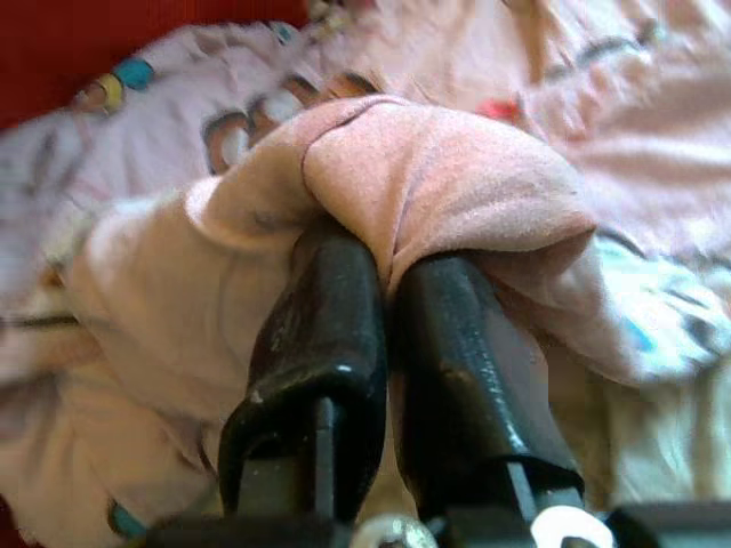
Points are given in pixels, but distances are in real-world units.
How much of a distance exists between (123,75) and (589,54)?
442mm

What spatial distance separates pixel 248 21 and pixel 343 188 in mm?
606

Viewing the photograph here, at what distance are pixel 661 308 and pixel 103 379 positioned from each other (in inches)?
13.37

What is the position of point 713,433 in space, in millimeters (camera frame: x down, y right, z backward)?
(94, 202, -257)

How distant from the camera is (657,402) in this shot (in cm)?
26.5

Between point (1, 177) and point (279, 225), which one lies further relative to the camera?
point (1, 177)

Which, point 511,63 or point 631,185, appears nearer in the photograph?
point 631,185

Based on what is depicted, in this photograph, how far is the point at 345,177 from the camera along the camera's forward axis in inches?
2.98

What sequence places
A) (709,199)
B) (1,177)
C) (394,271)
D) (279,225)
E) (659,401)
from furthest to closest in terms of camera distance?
(1,177) > (709,199) > (659,401) > (279,225) > (394,271)

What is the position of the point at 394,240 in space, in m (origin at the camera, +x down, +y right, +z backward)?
(-0.004, 0.005, -0.067)

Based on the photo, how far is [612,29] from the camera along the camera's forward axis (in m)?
0.432

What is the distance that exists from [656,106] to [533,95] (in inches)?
3.56

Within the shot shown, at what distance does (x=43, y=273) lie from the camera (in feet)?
0.906

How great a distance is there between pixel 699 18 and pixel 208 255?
1.725 ft

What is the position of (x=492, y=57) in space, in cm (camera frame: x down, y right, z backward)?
(-20.7, 12.9, -44.1)

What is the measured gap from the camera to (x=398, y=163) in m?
0.077

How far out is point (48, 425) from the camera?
0.272 metres

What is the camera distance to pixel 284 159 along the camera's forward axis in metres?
0.086

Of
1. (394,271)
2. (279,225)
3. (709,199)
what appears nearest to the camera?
(394,271)

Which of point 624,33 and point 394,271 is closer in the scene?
point 394,271

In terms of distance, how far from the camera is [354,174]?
2.99 inches

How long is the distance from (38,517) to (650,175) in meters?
0.456

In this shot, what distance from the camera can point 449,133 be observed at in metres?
0.082
